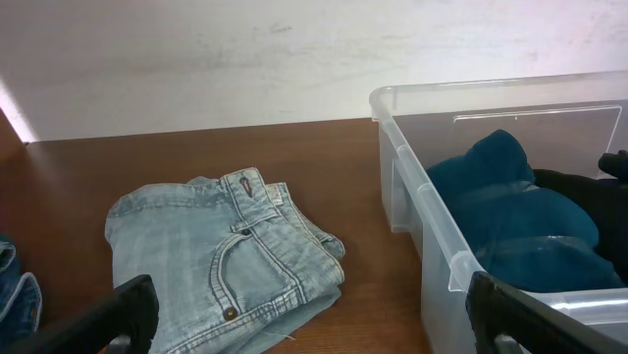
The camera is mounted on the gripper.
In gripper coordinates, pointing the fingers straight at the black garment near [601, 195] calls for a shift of 10in right and 3in down.
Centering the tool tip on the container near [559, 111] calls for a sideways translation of 11in right.
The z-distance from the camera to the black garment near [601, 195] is 11in.
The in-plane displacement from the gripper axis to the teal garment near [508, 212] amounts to 6in right and 3in down.
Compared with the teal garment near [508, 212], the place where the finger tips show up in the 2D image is lower.
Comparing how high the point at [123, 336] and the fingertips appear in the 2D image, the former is lower.
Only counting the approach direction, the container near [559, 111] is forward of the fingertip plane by 11in.
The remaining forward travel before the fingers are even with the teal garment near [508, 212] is 6in.
